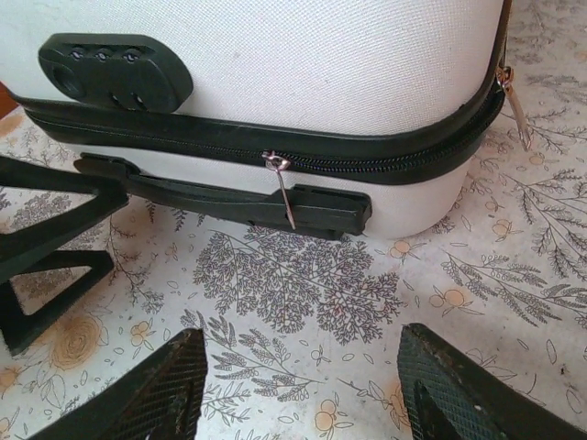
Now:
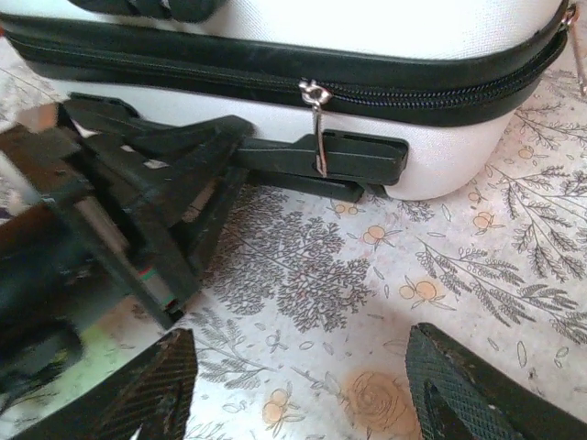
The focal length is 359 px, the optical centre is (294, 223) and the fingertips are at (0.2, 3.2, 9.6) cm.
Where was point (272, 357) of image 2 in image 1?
[318, 370]
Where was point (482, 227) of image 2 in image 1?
[502, 234]
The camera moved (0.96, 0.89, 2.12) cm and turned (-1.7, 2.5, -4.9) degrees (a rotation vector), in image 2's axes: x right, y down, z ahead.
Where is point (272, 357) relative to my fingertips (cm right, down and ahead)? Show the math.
In image 1: (318, 370)
Lens distortion: small
Corrected for the turn = (318, 370) rotated by (1.7, -2.5, 4.9) degrees = (290, 358)
Parallax in x = 290 - 272 = 18 px
Pixels from centre = 290 - 294 = -4 px
Depth = (focal length * move right - pixels from centre * move ahead) / parallax = (359 * 0.96 - (-4) * 2.12) / 18 = (344.64 - (-8.48)) / 18 = 353.12 / 18 = 19.6 cm
Right of the camera = (x - centre x) * depth / focal length = (272 - 294) * 19.6 / 359 = -1.2 cm
Down from the camera = (y - centre y) * depth / focal length = (357 - 223) * 19.6 / 359 = 7.3 cm
From the fingertips = (right, down, depth) - fingertips = (-1.2, 7.3, 19.6) - (0.2, 3.2, 9.6) = (-1.4, 4.1, 10.0) cm
Would the fingertips close on that exact spot? no
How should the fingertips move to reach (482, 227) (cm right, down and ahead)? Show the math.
In image 1: (502, 234)
Lens distortion: small
Corrected for the turn = (502, 234) rotated by (1.7, -2.5, 4.9) degrees = (480, 240)
Parallax in y = 240 - 227 = 13 px
Pixels from centre = 240 - 223 = 17 px
Depth = (focal length * move down - pixels from centre * move ahead) / parallax = (359 * 0.89 - 17 * 2.12) / 13 = (319.51 - 36.04) / 13 = 283.47 / 13 = 21.8 cm
Right of the camera = (x - centre x) * depth / focal length = (482 - 294) * 21.8 / 359 = 11.4 cm
Down from the camera = (y - centre y) * depth / focal length = (227 - 223) * 21.8 / 359 = 0.2 cm
From the fingertips = (right, down, depth) - fingertips = (11.4, 0.2, 21.8) - (0.2, 3.2, 9.6) = (11.2, -3.0, 12.2) cm
Would the fingertips close on that exact spot? no
